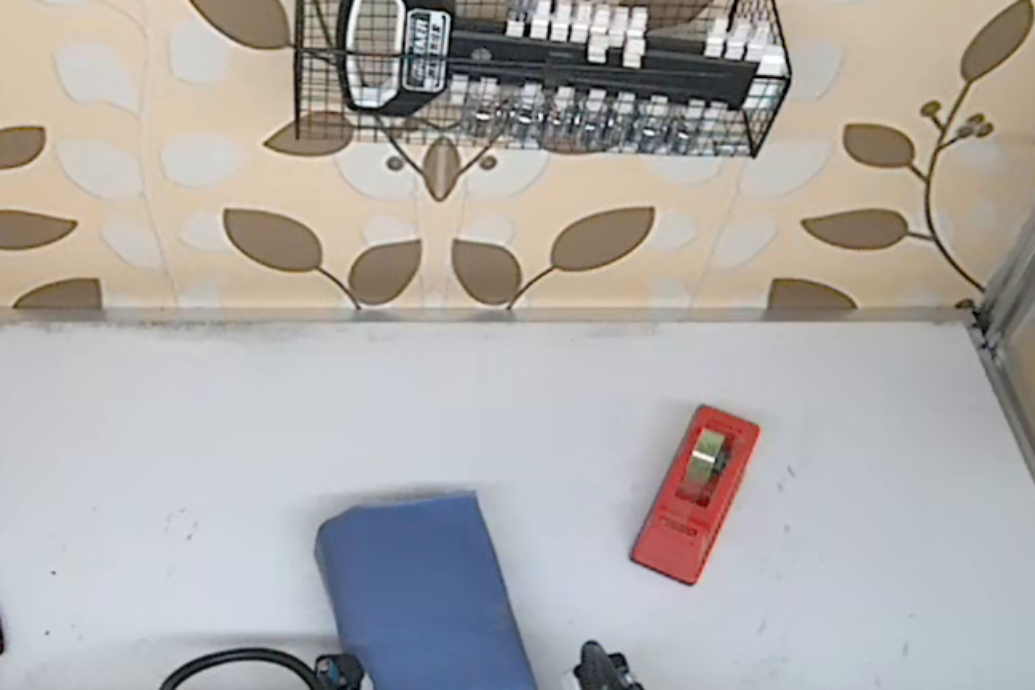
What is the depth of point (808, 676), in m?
0.968
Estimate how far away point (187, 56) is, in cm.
101.9
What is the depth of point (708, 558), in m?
1.021
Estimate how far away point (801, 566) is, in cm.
103.7
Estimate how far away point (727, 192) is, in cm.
114.0
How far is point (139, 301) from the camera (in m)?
1.246
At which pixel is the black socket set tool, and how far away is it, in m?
(547, 74), 0.868 m
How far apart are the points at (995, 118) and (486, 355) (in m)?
0.521
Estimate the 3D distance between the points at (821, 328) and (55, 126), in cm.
79.2
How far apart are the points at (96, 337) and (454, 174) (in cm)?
40.6
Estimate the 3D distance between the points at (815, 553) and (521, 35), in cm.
51.7
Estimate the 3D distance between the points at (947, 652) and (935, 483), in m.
0.183
